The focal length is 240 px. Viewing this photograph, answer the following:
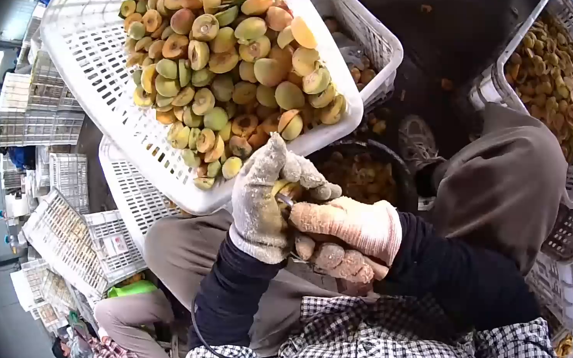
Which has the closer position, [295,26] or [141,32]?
[295,26]

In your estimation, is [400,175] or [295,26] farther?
[400,175]

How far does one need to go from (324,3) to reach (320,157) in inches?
17.47

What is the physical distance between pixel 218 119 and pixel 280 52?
0.538 ft

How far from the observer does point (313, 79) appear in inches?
12.57

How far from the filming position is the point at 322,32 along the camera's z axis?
25.6 centimetres

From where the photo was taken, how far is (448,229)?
27.1 cm

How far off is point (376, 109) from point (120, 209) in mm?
876

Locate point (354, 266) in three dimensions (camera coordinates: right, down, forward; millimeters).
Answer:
(62, 83, 207)

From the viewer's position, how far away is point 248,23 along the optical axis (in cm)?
30.7

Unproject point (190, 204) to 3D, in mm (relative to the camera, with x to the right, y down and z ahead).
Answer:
(-178, 49, 415)

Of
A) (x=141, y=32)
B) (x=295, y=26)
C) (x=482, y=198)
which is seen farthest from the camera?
(x=141, y=32)

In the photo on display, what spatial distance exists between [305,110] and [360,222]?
0.230 m

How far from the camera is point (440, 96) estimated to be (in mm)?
524

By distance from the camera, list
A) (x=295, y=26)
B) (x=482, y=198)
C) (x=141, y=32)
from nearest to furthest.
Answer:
(x=482, y=198) < (x=295, y=26) < (x=141, y=32)

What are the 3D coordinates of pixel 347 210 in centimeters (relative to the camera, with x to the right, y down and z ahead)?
(5.6, 2.9, 21.2)

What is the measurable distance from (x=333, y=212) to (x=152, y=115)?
0.418 meters

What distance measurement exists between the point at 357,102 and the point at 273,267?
0.794ft

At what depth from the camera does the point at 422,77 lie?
545mm

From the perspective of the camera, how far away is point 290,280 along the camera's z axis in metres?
0.441

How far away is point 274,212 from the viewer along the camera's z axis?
226 mm

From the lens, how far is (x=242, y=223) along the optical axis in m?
0.226
